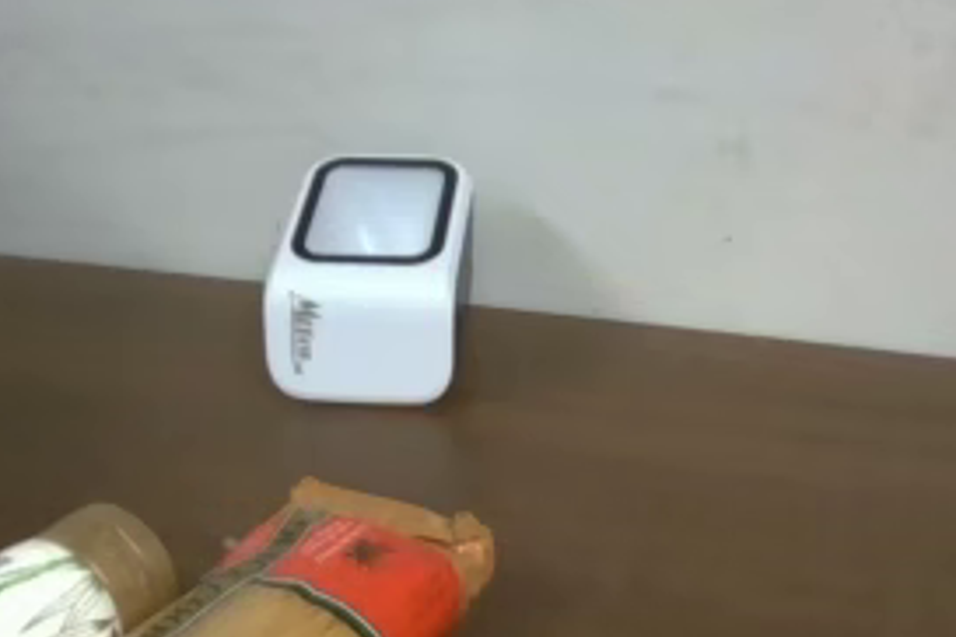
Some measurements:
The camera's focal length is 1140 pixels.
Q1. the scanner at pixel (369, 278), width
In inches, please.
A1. 3.8 in

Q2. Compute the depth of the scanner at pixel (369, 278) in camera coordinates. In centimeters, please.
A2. 55.7 cm

